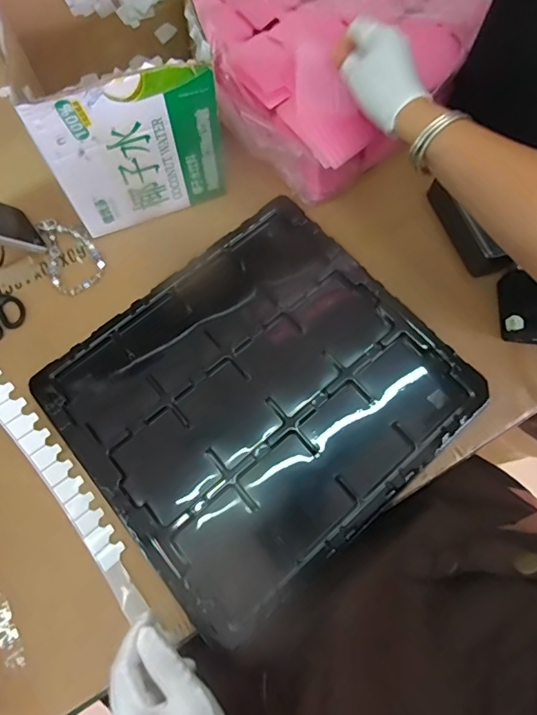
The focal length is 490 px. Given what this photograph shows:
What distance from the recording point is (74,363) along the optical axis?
21.02 inches

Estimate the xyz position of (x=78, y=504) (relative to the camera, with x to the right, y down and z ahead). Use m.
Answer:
(-0.193, 0.149, 0.503)

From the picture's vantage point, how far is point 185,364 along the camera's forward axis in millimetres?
542

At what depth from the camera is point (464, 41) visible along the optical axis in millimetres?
555

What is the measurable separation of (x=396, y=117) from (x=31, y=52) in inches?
15.40

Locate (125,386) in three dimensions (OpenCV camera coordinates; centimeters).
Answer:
(-15.6, 3.1, 53.1)

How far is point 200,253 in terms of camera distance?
575 millimetres

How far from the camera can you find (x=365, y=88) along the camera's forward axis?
47.4 cm

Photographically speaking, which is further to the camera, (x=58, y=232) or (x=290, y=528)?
(x=58, y=232)

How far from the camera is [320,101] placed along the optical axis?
1.691 feet

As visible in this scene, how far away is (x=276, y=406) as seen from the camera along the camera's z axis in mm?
527

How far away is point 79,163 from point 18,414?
262 mm

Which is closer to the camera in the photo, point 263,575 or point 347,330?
point 263,575

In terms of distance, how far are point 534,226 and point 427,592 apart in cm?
30.5

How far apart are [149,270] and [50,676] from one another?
0.412 meters

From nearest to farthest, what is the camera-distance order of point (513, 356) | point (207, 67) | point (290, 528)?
point (207, 67), point (290, 528), point (513, 356)

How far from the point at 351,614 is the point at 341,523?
0.105 metres

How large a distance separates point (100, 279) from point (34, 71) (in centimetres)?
23.7

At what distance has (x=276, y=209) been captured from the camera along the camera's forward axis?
587 millimetres

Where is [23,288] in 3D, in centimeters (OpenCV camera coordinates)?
(-29.5, -8.3, 57.7)

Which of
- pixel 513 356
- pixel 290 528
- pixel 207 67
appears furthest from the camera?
pixel 513 356

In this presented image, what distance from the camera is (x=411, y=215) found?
1.954 feet
